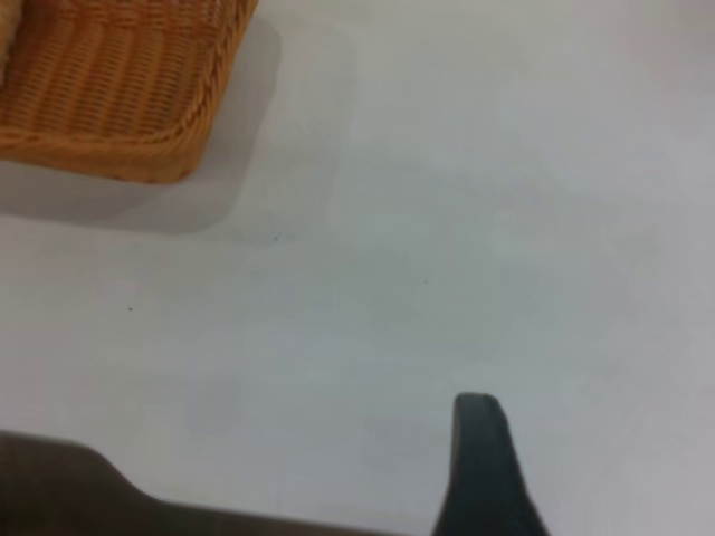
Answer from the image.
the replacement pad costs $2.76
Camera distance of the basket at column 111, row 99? ~49.1 centimetres
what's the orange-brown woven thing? a wicker basket
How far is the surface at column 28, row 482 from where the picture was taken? ~38.5 centimetres
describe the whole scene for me a woven orange-brown basket sits partly in view at the top left of a pale, mostly empty surface, casting a soft shadow. dark, blurry gripper parts poke in from the bottom edge.
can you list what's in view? wicker basket, pale flat surface, dark gripper parts
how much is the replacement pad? the replacement pad costs $2.76.
